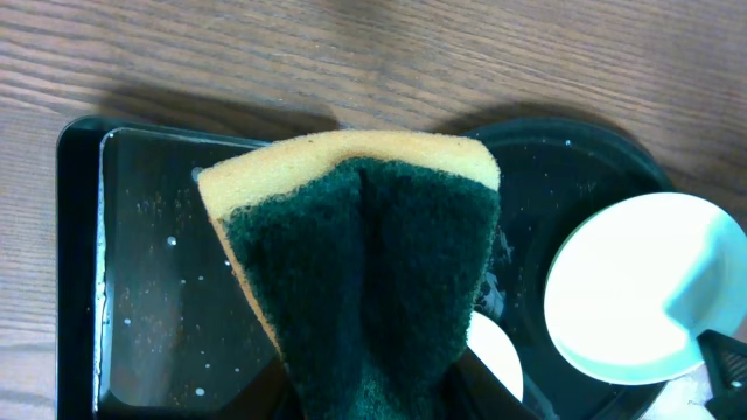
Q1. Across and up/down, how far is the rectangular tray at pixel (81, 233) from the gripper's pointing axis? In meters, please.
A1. Left 0.216 m, then down 0.064 m.

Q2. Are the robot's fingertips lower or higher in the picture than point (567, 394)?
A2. Higher.

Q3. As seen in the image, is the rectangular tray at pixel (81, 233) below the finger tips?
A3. No.

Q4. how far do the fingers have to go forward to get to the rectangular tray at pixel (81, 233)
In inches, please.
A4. 6.6 in.

